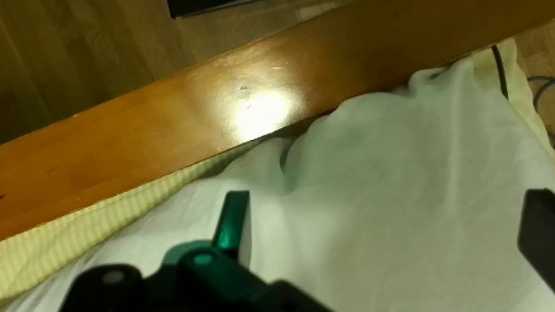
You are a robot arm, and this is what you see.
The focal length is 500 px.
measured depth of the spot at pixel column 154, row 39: 120.8 cm
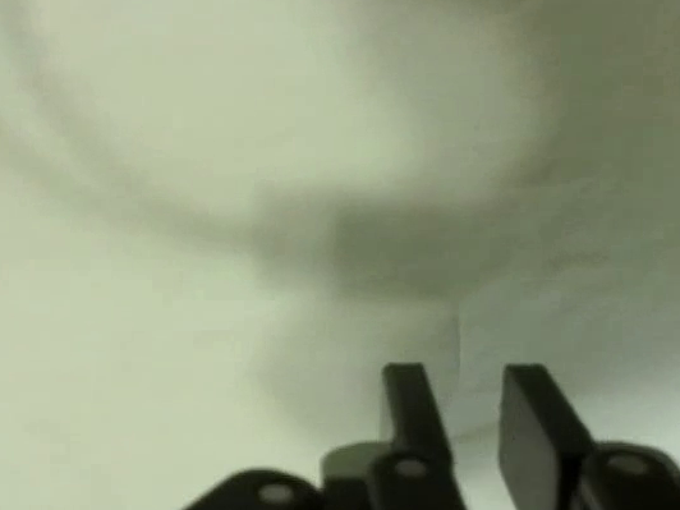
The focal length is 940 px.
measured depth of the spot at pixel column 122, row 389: 31.1 cm
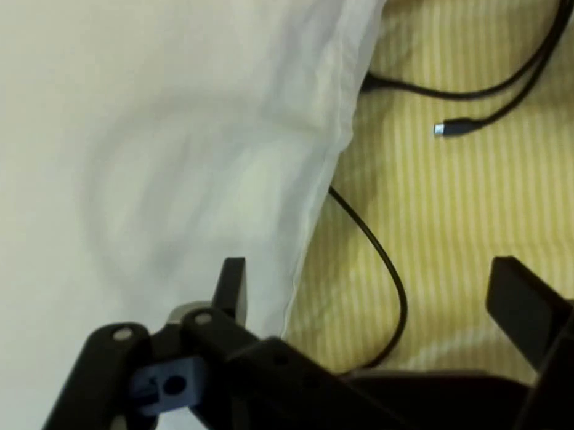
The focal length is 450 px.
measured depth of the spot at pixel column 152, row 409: 11.2 cm
